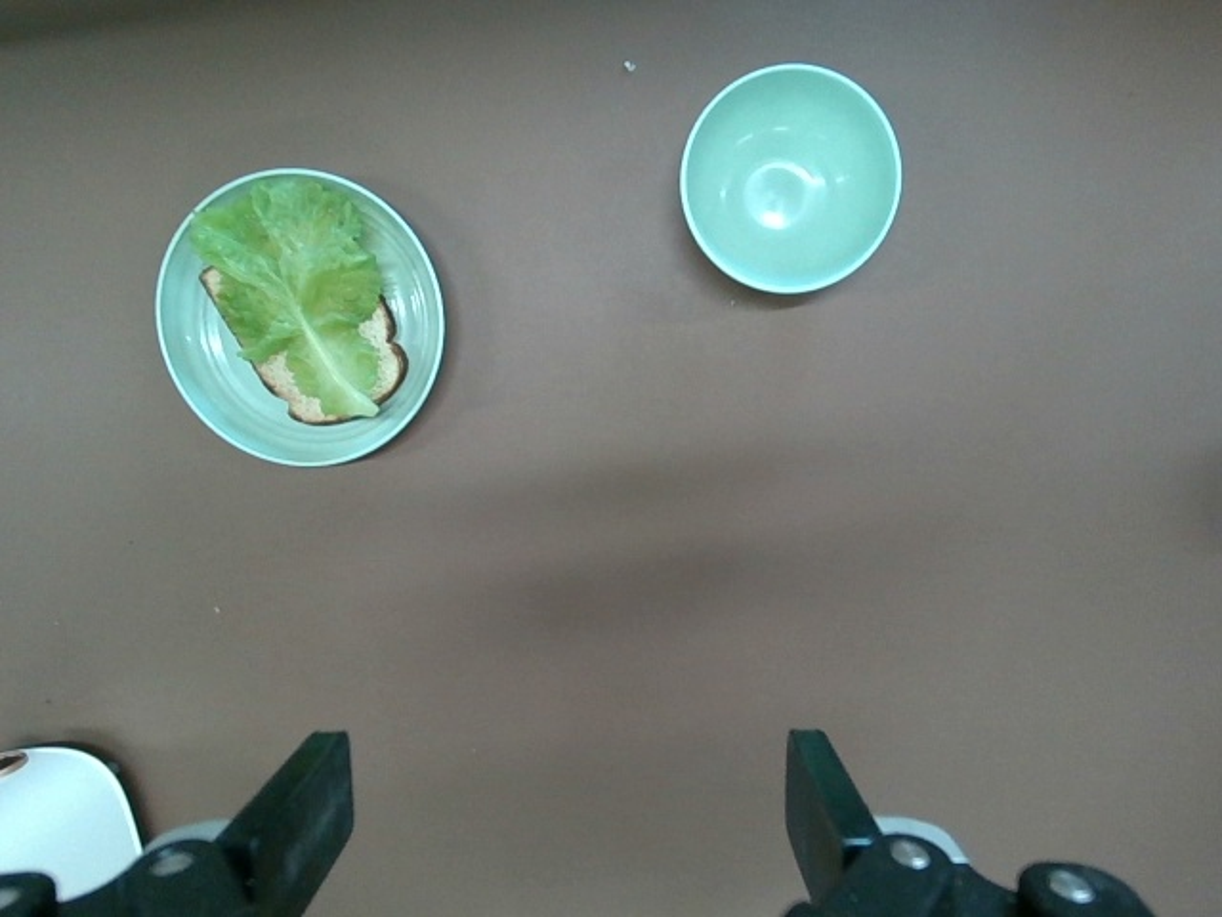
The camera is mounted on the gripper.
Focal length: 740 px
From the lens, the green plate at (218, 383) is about 0.517 m away.
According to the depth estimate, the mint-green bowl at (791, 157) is 0.482 m from the camera.
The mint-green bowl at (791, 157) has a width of 0.134 m.
